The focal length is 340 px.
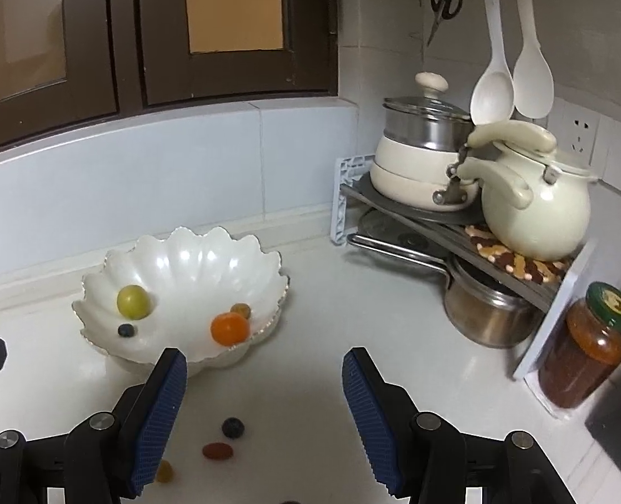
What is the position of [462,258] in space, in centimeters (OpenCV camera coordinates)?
(18.9, 0.7, 39.4)

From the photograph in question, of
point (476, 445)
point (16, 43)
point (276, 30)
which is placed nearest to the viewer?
point (476, 445)

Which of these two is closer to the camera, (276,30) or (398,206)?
(398,206)

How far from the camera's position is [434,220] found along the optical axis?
1.441 ft

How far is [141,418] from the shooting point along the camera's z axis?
0.072m

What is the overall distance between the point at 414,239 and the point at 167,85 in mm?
500

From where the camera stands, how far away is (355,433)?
0.316 meters

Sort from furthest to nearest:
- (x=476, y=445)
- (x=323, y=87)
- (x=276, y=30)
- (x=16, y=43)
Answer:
(x=323, y=87) → (x=276, y=30) → (x=16, y=43) → (x=476, y=445)

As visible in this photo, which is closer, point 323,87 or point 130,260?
point 130,260

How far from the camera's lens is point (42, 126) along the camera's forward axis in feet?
1.295

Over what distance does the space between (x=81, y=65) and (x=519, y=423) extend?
0.781 metres

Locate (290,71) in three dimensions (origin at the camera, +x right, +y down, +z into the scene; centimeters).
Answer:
(-2.7, -32.6, 55.9)

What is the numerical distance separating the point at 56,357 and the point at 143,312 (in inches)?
5.74

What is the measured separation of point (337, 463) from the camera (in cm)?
28.7

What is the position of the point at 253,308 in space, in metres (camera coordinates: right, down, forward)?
(-0.076, 0.075, 0.448)

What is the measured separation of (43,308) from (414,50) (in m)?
0.819

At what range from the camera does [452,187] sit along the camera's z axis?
1.427 feet

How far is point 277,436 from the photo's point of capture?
12.16 inches

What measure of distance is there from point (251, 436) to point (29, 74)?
2.017ft

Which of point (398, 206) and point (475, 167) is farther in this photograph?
point (398, 206)

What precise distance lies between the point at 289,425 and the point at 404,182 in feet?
1.121

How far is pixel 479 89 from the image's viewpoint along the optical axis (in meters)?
0.397

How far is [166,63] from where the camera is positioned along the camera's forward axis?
17.79 inches
